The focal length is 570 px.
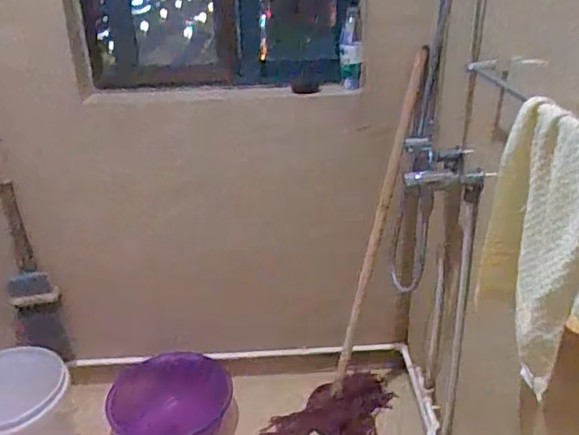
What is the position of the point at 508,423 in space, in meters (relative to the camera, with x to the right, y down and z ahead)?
(0.565, 0.531, 1.453)

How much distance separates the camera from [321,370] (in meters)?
1.928

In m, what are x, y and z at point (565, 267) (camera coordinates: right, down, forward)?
(0.330, 0.059, 0.669)

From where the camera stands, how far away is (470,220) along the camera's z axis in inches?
50.93

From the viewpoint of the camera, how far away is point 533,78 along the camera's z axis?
102.8 cm

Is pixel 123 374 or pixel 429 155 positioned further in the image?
pixel 123 374

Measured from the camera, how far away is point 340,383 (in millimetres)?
1898

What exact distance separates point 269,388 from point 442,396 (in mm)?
627

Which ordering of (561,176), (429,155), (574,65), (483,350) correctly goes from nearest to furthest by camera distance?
1. (561,176)
2. (574,65)
3. (429,155)
4. (483,350)

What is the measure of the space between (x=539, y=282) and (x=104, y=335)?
1680 mm

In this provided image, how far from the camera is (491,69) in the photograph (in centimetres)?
104.7

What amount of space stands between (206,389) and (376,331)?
23.83 inches

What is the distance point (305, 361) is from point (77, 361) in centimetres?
75.5

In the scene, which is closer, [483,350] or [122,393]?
[483,350]

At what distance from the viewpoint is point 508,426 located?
1.455m

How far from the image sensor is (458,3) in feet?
3.638

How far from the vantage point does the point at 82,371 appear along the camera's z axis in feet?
6.189

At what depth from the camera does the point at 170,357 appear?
1849mm

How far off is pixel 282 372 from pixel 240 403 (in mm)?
174

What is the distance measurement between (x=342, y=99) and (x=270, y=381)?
0.973 meters

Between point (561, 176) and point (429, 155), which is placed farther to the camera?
point (429, 155)

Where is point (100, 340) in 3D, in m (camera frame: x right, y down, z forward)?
(-0.678, 0.442, 2.051)

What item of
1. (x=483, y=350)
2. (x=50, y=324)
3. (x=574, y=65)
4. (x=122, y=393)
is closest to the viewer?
(x=574, y=65)
